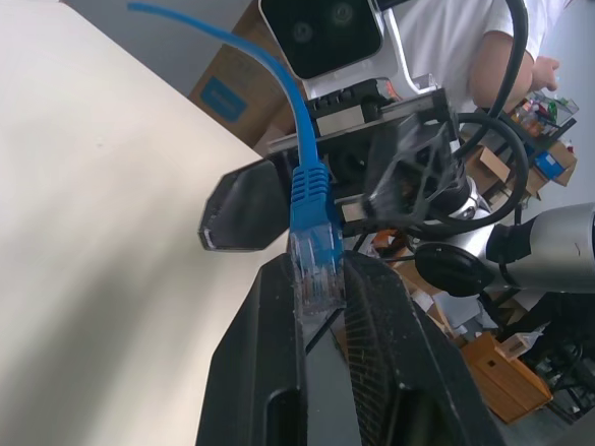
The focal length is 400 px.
depth of the white shirt located at [469, 43]
a: 281 centimetres
b: 158 centimetres
c: 497 centimetres
d: 90 centimetres
Answer: d: 90 centimetres
Of point [210, 293] and point [17, 348], which sits deeper in the scene?
a: point [17, 348]
b: point [210, 293]
Answer: b: point [210, 293]
Report the depth value at point [103, 185].
a: 7 centimetres
b: 14 centimetres
c: 30 centimetres
Answer: c: 30 centimetres
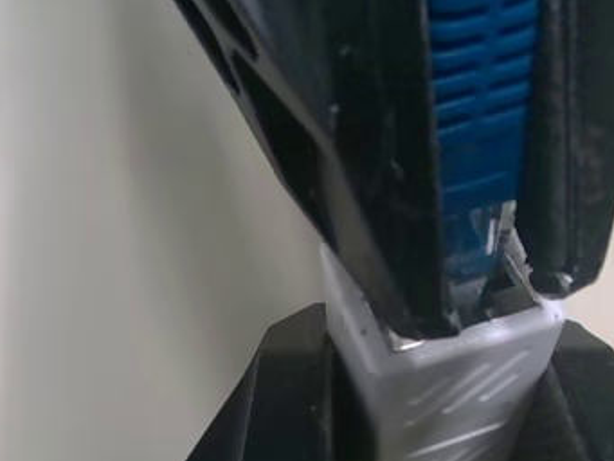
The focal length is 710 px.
depth of the white coupler located at [442, 402]
Round it.
Answer: 7 centimetres
Of point [189, 271] and point [78, 54], which sits deeper in the scene?
a: point [189, 271]
b: point [78, 54]
Answer: b: point [78, 54]
Report the depth value at point [195, 235].
a: 17 centimetres
b: 34 centimetres
c: 12 centimetres
d: 24 centimetres
Answer: c: 12 centimetres
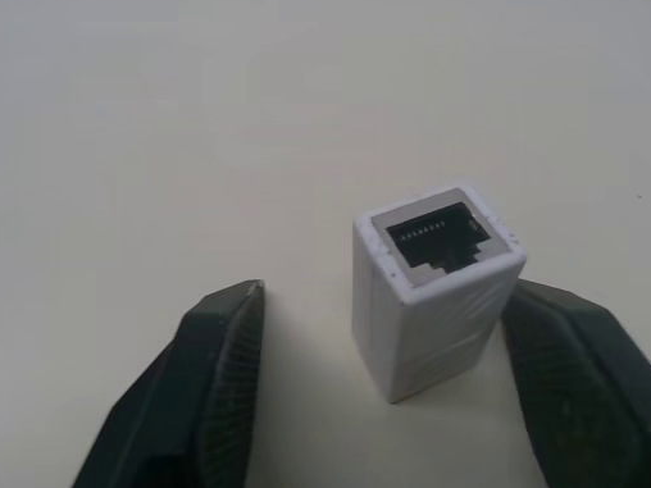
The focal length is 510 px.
depth of the white coupler located at [437, 283]
a: 4 centimetres
b: 7 centimetres
Answer: b: 7 centimetres
Of point [262, 296] and point [578, 320], which sits deeper in the scene?
a: point [262, 296]
b: point [578, 320]
Answer: a: point [262, 296]
Report the depth value at point [292, 475].
a: 9 centimetres
b: 6 centimetres
c: 4 centimetres
d: 13 centimetres
Answer: a: 9 centimetres
